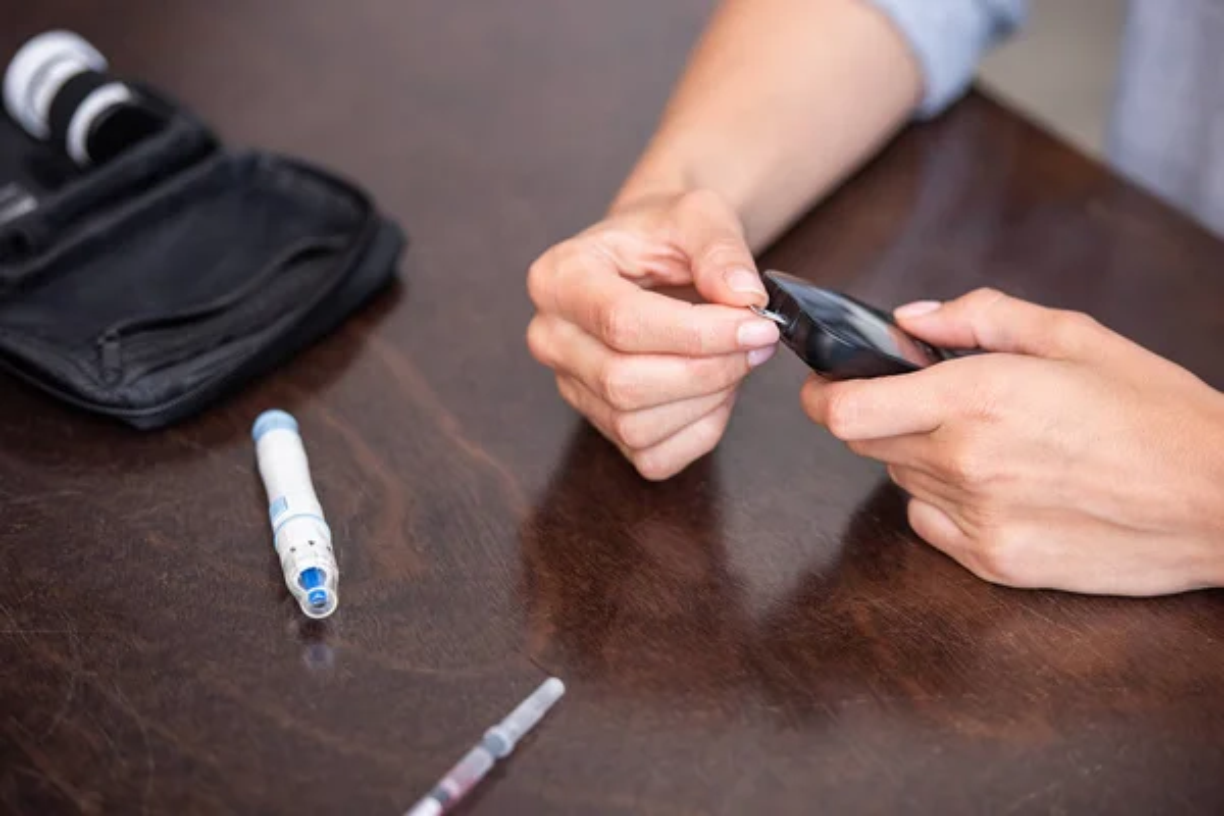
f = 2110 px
Seen from the camera, the black glucometer lies at a depth of 78.3 centimeters.
The camera sees the lancing device at a depth of 80.2 centimeters.
In terms of distance to the camera, between the spot at (466, 666) and the spot at (415, 266) the larger belongs to the spot at (415, 266).
Relative to the camera, the spot at (1069, 490) sits at a depth of 77.8 centimeters.
The range from the camera to the spot at (3, 608) is 78.7 centimeters.
Going straight from the lancing device at (296, 515) to the spot at (415, 266) covers 18.7 centimeters.
